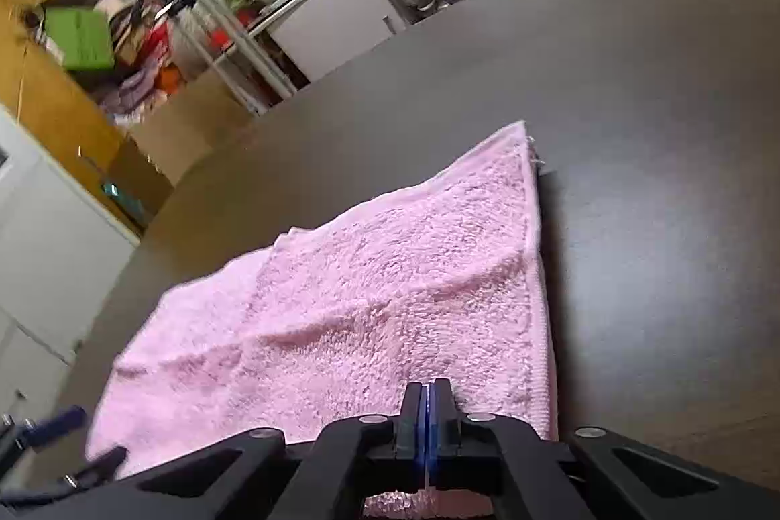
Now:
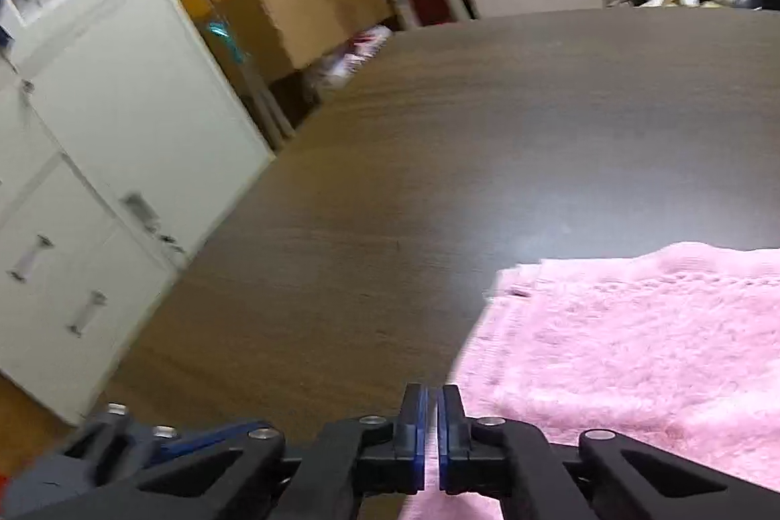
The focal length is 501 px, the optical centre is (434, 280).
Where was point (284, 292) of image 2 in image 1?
[101, 359]
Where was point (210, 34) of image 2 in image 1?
[104, 196]
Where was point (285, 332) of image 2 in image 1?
[98, 379]
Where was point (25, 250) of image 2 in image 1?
[6, 405]
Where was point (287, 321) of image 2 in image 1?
[100, 373]
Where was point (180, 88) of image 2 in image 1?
[92, 247]
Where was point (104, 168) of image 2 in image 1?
[50, 326]
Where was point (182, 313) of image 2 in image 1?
[67, 392]
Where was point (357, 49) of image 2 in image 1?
hidden
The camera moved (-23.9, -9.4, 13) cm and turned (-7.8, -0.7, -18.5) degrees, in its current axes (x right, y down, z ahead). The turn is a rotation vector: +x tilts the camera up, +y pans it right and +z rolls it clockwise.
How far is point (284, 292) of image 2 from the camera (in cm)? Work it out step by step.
Match in image 1: (101, 359)
Lens distortion: too large to triangulate
Depth ≈ 29.3 cm
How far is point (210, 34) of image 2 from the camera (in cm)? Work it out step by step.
Match in image 1: (104, 196)
Lens distortion: too large to triangulate
Depth ≈ 112.4 cm
